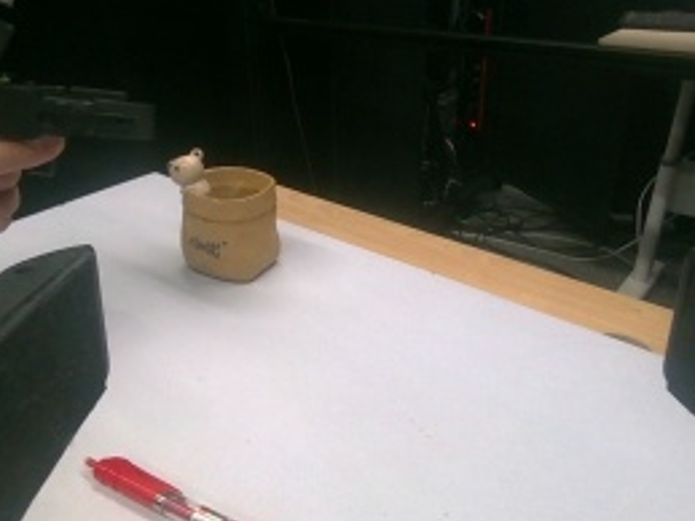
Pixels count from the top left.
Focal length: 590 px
Input: Estimate the real-world distance between the small tan bag-shaped pen holder located at column 229, row 237 and the red pen located at column 119, row 476. Reply in plain English.
Output: Roughly 21.1 cm.
Input: The small tan bag-shaped pen holder located at column 229, row 237 width? Reply in plain English.
Output: About 7.5 cm, judging by the image.
Input: Which is farther from the spot the photo was taken from, the small tan bag-shaped pen holder located at column 229, row 237 or the red pen located at column 119, row 476? Reply in plain English.
Output: The more distant is the small tan bag-shaped pen holder.
